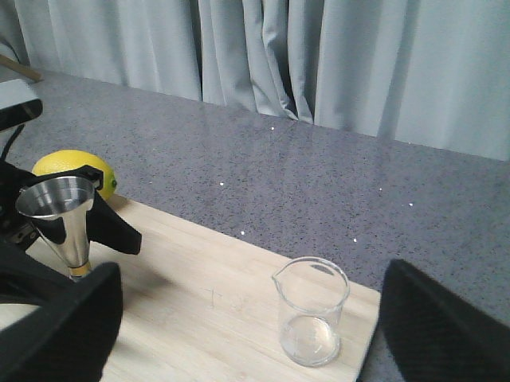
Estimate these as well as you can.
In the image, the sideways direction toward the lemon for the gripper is left.
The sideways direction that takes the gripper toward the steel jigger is left.
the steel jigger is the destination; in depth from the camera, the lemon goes closer
